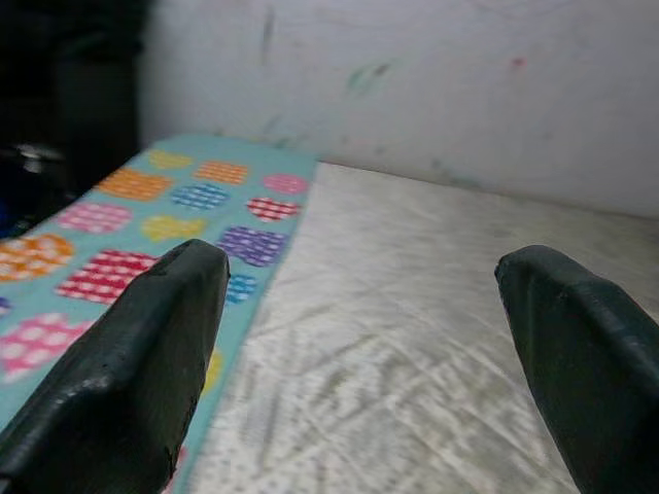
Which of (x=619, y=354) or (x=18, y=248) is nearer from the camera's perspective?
(x=619, y=354)

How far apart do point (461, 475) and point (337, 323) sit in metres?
0.288

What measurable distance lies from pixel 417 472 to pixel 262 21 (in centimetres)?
122.3

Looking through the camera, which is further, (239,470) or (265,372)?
(265,372)

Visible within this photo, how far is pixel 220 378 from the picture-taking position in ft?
1.843

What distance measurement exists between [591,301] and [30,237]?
2.933 feet

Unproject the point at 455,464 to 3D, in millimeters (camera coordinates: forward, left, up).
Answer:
(509, -152, -272)

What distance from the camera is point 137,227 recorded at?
0.844 metres

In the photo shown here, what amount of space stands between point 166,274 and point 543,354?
0.246ft

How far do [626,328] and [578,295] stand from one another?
0.010 m

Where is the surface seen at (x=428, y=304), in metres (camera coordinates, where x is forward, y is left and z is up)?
(0.792, -0.186, -0.118)

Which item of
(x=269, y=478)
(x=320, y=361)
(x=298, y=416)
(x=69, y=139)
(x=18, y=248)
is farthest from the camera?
(x=69, y=139)

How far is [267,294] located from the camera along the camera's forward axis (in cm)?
73.8

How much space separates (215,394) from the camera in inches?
21.20

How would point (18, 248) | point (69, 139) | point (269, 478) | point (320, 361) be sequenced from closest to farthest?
point (269, 478), point (320, 361), point (18, 248), point (69, 139)

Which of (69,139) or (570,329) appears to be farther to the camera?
(69,139)

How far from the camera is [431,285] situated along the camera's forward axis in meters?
0.848

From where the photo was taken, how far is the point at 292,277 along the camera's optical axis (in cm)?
79.6

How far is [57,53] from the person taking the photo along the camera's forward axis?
92.1cm

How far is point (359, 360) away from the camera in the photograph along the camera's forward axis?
25.06 inches

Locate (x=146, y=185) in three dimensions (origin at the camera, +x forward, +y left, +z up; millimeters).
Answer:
(1003, 442, 135)

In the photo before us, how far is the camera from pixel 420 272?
0.888 metres

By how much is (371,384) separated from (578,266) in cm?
55.4
